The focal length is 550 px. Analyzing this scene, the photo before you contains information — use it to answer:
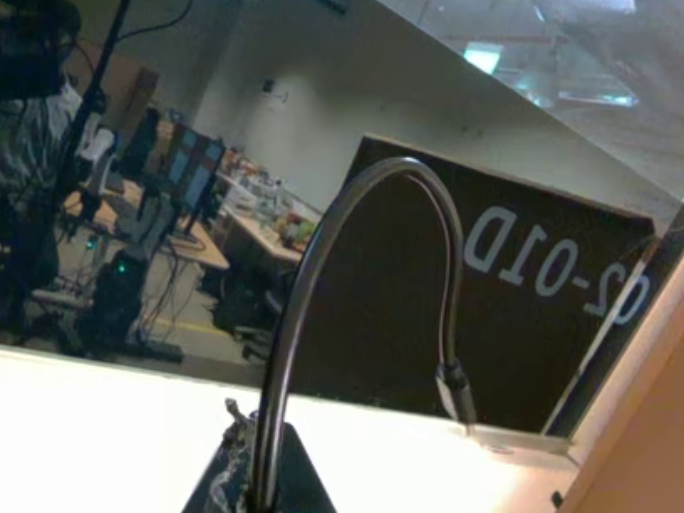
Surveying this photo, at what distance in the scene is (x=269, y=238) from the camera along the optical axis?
559mm

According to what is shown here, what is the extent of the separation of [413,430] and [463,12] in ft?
1.65

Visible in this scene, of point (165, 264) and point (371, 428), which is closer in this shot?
point (165, 264)

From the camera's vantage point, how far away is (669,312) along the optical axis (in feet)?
2.91

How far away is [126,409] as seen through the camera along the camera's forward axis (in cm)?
50.1

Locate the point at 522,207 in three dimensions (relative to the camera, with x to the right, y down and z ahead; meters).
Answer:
(0.218, -0.061, 0.702)

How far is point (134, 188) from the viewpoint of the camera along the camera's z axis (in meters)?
0.48

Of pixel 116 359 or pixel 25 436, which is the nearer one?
pixel 25 436

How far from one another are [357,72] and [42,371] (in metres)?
0.41

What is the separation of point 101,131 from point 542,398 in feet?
2.52

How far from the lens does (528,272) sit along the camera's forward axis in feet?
2.48

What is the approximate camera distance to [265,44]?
19.27 inches

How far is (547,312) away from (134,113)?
623mm

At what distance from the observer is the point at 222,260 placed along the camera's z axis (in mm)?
541

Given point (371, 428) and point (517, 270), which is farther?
point (517, 270)

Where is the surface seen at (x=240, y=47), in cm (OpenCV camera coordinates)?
(-9.2, -18.7, 48.0)

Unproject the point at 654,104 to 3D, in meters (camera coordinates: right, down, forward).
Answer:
(0.402, -0.197, 0.758)

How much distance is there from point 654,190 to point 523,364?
1.003 ft

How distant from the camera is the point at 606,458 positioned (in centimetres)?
90.9

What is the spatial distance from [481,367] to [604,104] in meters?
0.38

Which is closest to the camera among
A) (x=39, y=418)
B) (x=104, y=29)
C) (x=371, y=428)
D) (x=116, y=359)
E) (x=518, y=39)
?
(x=104, y=29)

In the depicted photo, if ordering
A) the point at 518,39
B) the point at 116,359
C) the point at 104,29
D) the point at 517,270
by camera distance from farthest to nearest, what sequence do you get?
the point at 517,270 → the point at 518,39 → the point at 116,359 → the point at 104,29

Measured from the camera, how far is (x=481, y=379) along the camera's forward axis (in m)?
0.81
